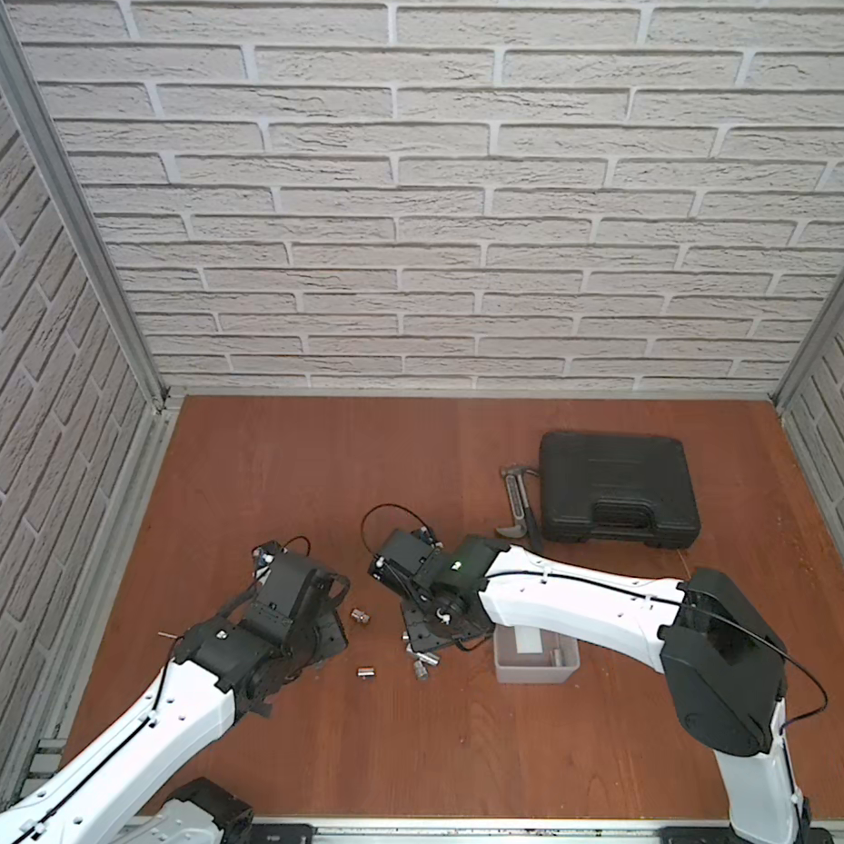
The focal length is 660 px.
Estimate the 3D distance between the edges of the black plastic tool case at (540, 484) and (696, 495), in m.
0.241
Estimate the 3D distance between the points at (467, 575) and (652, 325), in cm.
71.6
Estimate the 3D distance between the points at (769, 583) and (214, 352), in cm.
101.0
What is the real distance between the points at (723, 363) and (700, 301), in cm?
17.2
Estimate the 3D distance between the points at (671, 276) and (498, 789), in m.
0.816
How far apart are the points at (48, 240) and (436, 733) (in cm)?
87.0
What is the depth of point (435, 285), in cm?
109.1
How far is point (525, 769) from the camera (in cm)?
82.4
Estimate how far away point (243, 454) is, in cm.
114.4
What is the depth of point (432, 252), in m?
1.046
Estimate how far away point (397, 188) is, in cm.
95.8
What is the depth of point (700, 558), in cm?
102.0
